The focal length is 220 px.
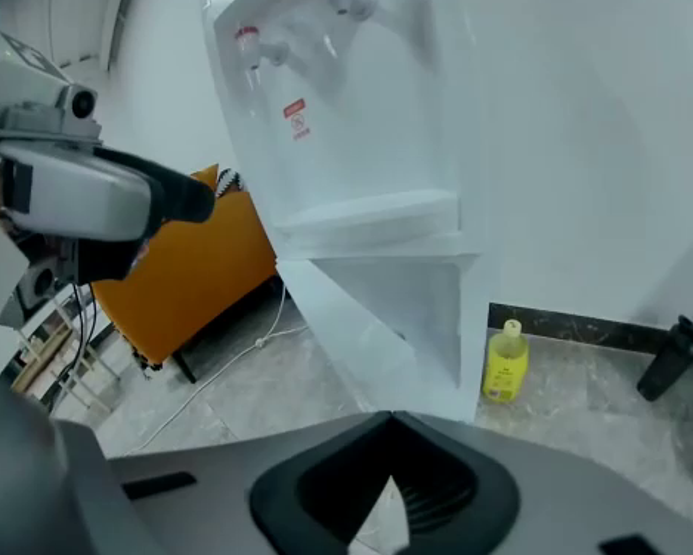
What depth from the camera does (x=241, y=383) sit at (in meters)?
0.699

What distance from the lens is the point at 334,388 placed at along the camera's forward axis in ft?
1.864

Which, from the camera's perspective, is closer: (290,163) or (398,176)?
(398,176)

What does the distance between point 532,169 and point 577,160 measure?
0.089 metres

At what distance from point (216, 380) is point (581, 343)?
1.199 m

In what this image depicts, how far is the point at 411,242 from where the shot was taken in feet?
0.697

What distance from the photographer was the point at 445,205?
0.571ft

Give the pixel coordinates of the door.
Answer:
(356,323)

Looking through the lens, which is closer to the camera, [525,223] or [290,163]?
[290,163]

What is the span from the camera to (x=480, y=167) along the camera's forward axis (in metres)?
0.150

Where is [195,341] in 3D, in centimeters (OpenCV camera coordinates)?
(-76.8, 30.0, 102.6)

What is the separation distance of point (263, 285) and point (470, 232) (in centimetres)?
113.6

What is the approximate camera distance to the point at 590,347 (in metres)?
0.355

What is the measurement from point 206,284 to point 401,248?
843 millimetres

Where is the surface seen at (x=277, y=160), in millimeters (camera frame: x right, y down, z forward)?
(-95, -154, 283)

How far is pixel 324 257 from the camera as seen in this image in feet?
0.948

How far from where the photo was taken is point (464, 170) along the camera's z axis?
0.158 meters

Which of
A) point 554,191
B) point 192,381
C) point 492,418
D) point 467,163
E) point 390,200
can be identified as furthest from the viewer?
point 192,381
